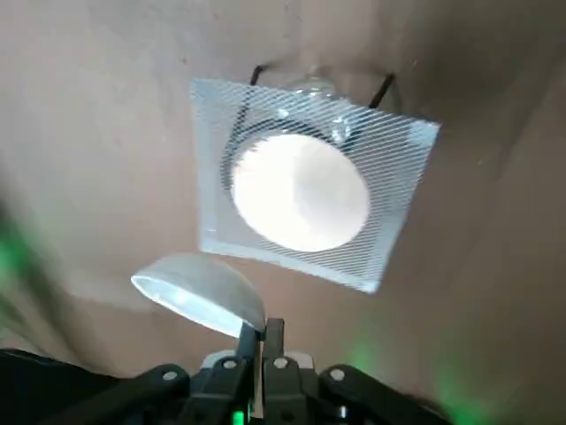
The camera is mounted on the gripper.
Where in the image do you see the crucible, and how far from the camera (in cm)? -> x=200, y=291, 13.5 cm
At what distance from the camera does point x=213, y=153 appear? Tell me briefly. -> 19.9 cm.
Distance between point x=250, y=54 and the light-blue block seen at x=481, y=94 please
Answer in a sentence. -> I don't see a light-blue block.
Any idea how far point x=546, y=260 is from point x=258, y=92? Tell me briefly. -> About 33.5 cm.
